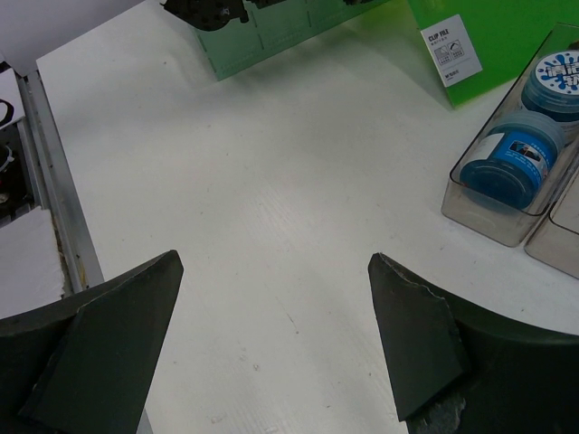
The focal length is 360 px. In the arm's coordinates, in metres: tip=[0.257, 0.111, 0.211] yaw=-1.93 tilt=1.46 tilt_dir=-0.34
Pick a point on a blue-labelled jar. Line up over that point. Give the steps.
Blue-labelled jar: pixel (511, 162)
Where the gripper would land: (324, 359)
Gap right in the image ≈ 0.174 m
Gap up in the image ≈ 0.138 m
Image right, in the arm's axes = (cos(yaw), sin(yaw)) = (cos(-1.93), sin(-1.93)) = (-0.352, -0.936)
Image up, in the arm's axes = (-sin(yaw), cos(yaw)) = (0.936, -0.352)
Move = gap right × image right + gap up × image up = 0.174 × (-0.352, -0.936) + 0.138 × (0.936, -0.352) = (0.068, -0.211) m
Target = tip + move = (0.257, 0.111) + (0.068, -0.211) = (0.325, -0.100) m
Distance to move = √(0.068² + (-0.211)²) = 0.222 m
Lined up before moving (within 0.02 m)? 0.222 ≥ 0.02, so no
